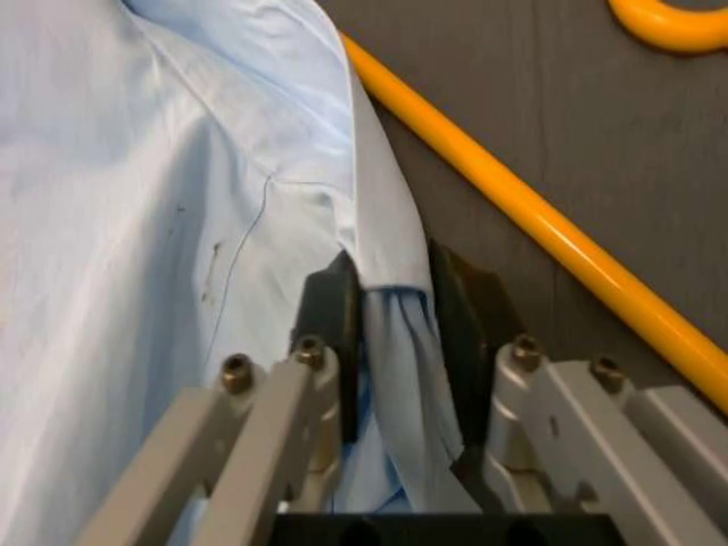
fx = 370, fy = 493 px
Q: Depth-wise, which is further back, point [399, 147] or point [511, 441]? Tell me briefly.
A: The farther one is point [399, 147].
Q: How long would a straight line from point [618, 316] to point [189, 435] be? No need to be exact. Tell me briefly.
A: I get 0.15 m.
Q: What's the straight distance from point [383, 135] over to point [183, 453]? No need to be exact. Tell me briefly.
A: ~0.10 m
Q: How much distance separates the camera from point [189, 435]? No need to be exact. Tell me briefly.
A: Looks like 0.07 m.
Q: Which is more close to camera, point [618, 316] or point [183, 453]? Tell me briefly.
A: Point [183, 453], it seems.
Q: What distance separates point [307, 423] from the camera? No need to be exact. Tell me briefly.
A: Somewhere near 0.08 m.
